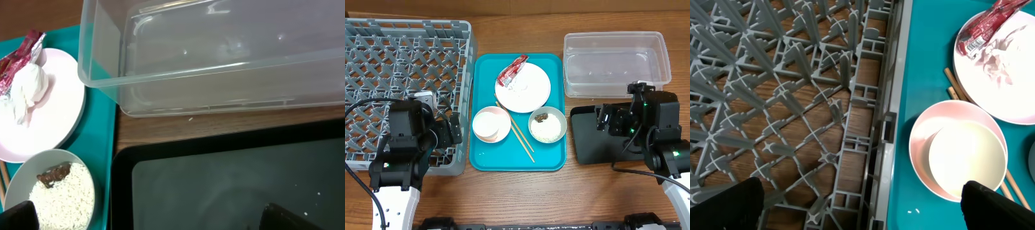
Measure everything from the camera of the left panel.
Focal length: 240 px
Measured against the claw, the brown scrap @ (x=54, y=173) lies left.
Along the tool axis, the crumpled tissue @ (x=27, y=86) sits beyond the tool tip by 10.3 inches.
Measured against the claw, the grey-green bowl @ (x=27, y=169) lies left.
The lateral shift required before the jaws line up with the crumpled tissue @ (x=27, y=86) is 6.9 inches to the left.
